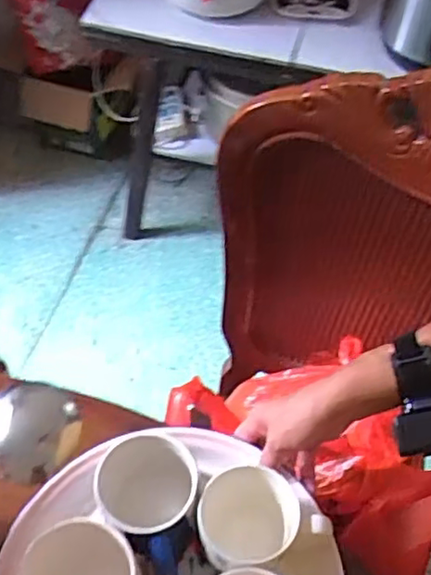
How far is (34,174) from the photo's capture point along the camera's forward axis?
2.126 m

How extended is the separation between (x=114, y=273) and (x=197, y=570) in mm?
1303

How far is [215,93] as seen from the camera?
5.145 ft

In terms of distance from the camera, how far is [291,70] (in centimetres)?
148.1

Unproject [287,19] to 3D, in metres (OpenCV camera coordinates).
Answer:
(0.168, -0.615, 1.472)

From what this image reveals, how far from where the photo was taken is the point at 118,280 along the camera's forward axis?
177.2cm

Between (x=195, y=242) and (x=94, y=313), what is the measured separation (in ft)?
1.186

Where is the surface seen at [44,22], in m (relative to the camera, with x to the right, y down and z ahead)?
(-0.479, -0.745, 1.840)

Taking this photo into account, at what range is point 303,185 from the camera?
0.750m

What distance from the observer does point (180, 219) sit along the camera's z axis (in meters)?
1.939

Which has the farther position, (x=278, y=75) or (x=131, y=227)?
(x=131, y=227)

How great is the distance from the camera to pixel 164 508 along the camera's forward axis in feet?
1.857

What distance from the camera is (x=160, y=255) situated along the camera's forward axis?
1.787 m

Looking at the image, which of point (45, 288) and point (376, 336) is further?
point (45, 288)

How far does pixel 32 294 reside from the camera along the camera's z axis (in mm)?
1718

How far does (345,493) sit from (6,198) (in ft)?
5.082

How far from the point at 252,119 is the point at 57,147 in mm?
1502

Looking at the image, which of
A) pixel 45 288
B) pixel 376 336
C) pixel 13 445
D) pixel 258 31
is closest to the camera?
pixel 13 445

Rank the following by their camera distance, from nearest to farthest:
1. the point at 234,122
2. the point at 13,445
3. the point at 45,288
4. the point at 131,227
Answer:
the point at 13,445 → the point at 234,122 → the point at 45,288 → the point at 131,227

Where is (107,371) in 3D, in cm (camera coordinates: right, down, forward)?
(-26.7, 21.1, 157.8)

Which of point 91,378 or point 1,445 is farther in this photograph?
point 91,378

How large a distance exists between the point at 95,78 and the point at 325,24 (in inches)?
30.20

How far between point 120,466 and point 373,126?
0.428 meters
